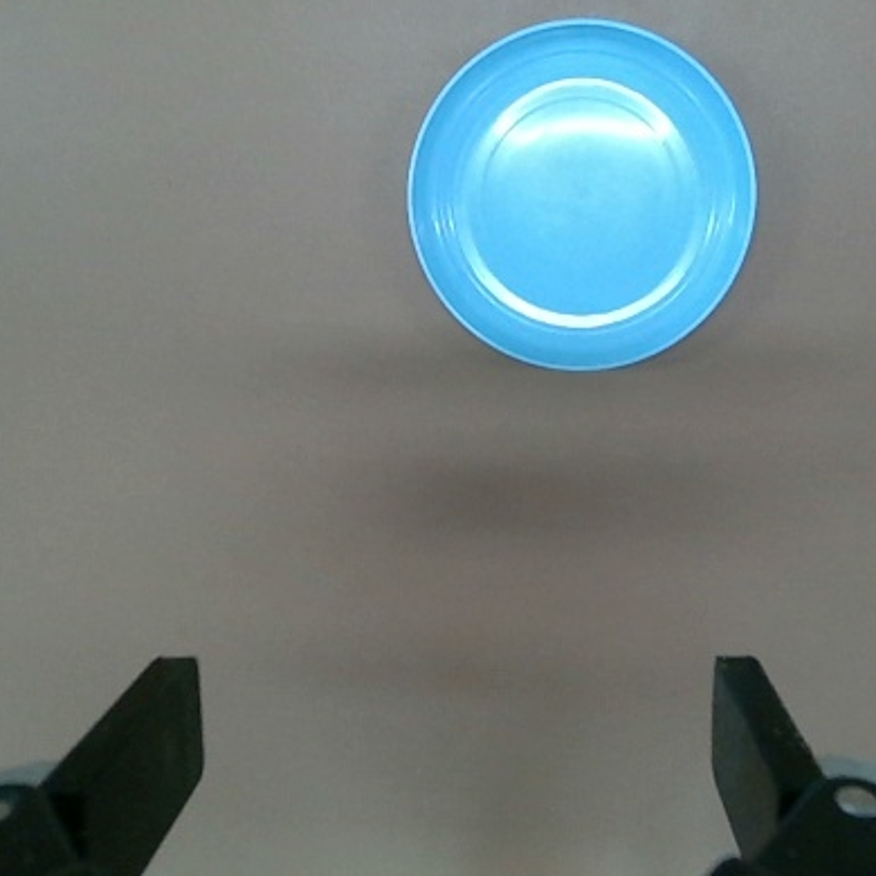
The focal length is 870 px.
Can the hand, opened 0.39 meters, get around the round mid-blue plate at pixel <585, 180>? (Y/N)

Y

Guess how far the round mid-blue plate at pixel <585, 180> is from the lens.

51.0 centimeters

